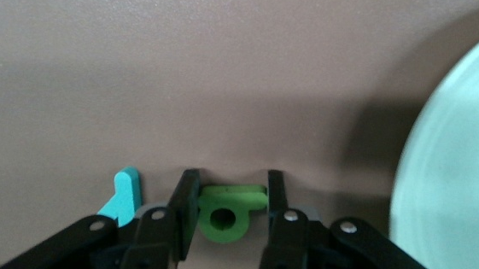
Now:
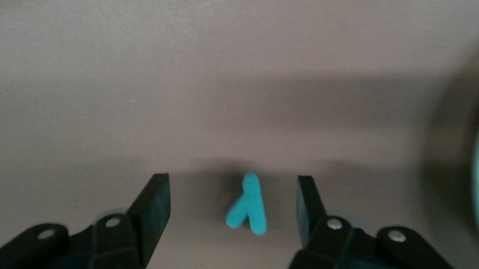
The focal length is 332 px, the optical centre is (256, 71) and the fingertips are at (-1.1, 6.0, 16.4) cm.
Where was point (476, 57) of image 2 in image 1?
[399, 68]
